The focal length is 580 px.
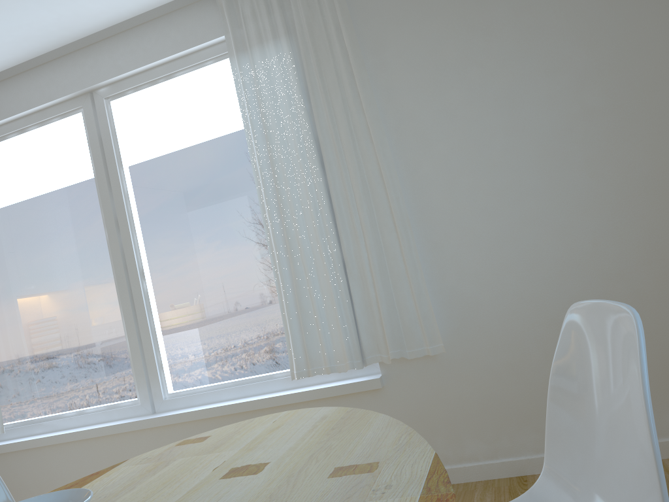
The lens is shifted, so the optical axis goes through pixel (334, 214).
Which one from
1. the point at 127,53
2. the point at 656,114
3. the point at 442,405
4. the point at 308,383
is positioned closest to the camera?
the point at 656,114

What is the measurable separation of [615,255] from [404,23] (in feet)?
4.78

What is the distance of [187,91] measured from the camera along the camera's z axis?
330 cm

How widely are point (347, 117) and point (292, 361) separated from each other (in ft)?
4.10

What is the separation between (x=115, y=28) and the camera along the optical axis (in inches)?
131

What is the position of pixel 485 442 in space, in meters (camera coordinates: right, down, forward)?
(0.70, 1.05, 2.67)

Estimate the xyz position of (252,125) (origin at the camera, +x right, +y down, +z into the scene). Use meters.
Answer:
(-0.42, -0.46, 2.99)

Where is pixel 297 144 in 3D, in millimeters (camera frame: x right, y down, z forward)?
(-184, -350, 2877)

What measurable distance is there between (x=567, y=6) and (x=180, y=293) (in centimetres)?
246

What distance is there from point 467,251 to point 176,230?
64.3 inches

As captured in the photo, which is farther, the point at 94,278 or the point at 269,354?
the point at 94,278

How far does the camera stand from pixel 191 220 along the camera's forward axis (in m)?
3.26

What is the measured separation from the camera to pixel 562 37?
2623 millimetres

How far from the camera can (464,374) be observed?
2.71 meters

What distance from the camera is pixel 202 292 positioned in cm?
323

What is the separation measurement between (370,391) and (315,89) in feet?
4.99

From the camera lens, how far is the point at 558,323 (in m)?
2.60

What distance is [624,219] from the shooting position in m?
2.53

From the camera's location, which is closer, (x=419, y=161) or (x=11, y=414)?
(x=419, y=161)

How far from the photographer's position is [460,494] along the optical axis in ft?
8.44

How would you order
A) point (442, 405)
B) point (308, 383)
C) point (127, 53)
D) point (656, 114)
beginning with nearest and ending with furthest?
point (656, 114) → point (442, 405) → point (308, 383) → point (127, 53)

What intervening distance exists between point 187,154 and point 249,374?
4.17ft
